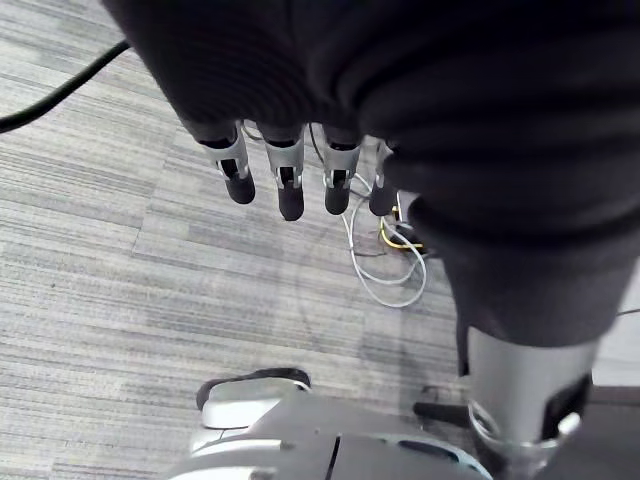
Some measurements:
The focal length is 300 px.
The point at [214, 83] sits 0.067 m from the camera.
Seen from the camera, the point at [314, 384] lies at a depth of 0.570 m.
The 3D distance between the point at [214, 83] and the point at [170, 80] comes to 0.010 m.
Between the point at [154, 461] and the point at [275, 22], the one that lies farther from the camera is the point at [154, 461].
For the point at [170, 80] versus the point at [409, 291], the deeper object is the point at [409, 291].
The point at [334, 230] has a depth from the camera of 0.700 m.
